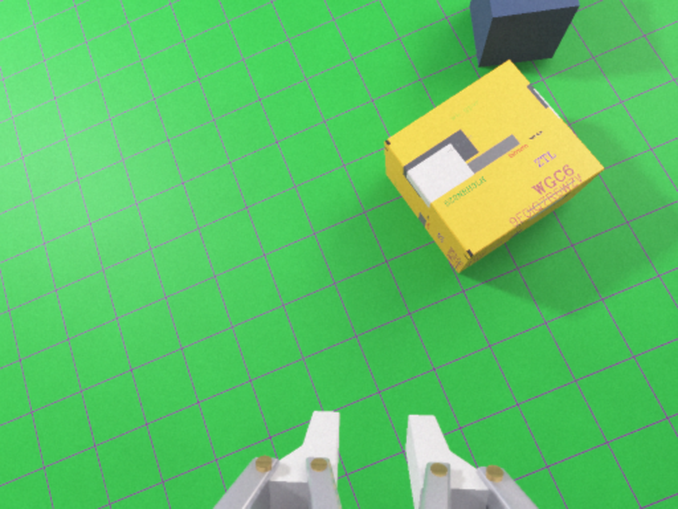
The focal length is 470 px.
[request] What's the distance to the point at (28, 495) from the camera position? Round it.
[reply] 36 centimeters.
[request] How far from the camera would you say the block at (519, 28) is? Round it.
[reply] 35 centimeters.
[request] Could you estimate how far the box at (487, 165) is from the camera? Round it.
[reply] 31 centimeters.
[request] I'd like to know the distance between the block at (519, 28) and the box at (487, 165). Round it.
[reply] 12 centimeters.
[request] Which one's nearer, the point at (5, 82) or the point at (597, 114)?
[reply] The point at (597, 114).
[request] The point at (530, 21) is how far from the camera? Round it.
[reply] 34 centimeters.
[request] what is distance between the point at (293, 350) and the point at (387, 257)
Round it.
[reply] 10 centimeters.
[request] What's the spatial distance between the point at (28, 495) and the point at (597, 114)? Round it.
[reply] 54 centimeters.
